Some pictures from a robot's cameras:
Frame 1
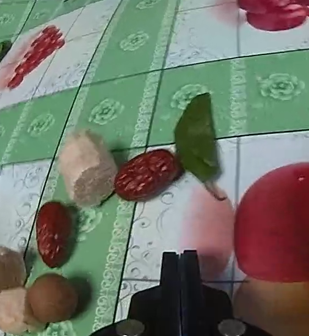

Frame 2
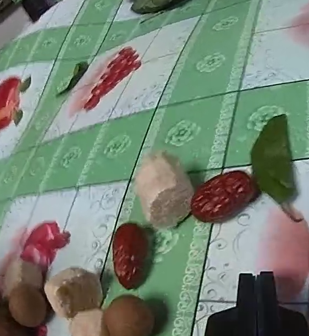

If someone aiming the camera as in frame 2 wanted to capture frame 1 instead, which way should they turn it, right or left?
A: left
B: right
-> B
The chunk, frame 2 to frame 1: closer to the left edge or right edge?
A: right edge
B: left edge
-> B
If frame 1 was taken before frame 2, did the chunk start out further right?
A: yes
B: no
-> B
